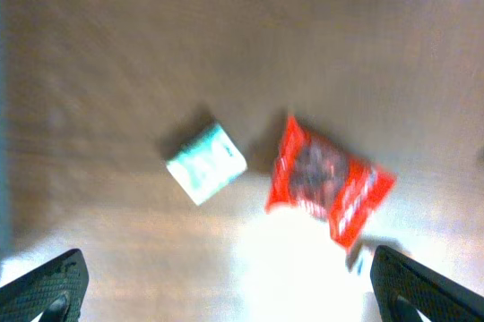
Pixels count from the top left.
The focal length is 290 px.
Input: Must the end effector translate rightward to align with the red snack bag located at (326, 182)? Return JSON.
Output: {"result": true}
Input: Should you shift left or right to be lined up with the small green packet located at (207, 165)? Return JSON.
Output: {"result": "left"}
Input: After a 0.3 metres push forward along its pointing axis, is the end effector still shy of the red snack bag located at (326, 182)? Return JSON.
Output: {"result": false}
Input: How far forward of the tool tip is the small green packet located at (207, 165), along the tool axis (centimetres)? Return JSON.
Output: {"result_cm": 21}
